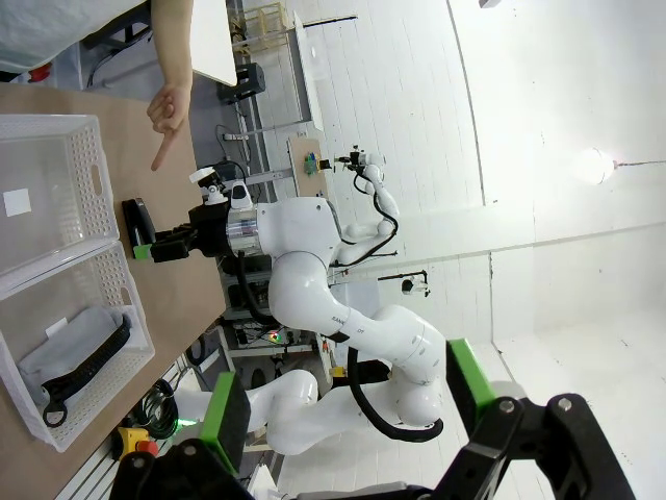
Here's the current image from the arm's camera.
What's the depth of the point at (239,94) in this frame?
3.479m.

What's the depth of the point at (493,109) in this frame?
3.792m.

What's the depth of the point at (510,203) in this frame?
4.027m.

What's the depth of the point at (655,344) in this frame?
3.266m.

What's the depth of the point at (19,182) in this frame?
0.406m.

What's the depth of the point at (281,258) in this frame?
0.610m.

